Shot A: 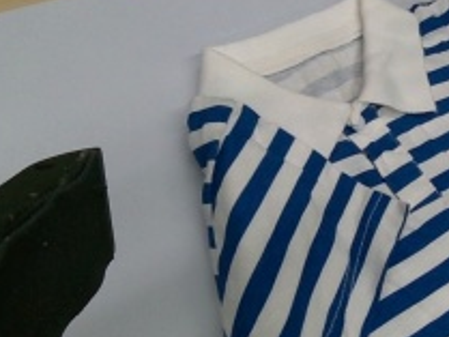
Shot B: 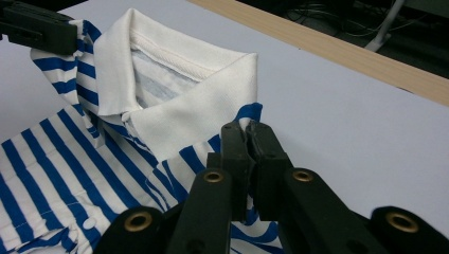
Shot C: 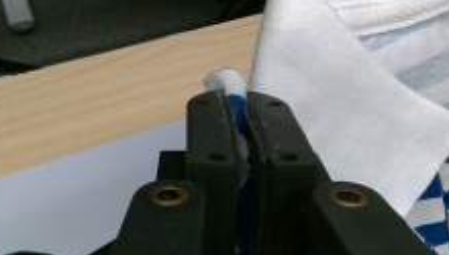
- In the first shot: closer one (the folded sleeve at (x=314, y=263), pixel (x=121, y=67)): The folded sleeve at (x=314, y=263)
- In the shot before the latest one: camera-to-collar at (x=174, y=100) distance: 123 millimeters
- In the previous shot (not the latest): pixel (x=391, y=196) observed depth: 197 millimeters
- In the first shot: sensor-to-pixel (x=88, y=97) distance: 237 millimeters
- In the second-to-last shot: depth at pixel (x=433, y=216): 188 millimeters
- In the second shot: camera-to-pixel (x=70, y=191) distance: 208 millimeters
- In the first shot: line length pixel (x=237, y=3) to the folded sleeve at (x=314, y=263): 161 millimeters
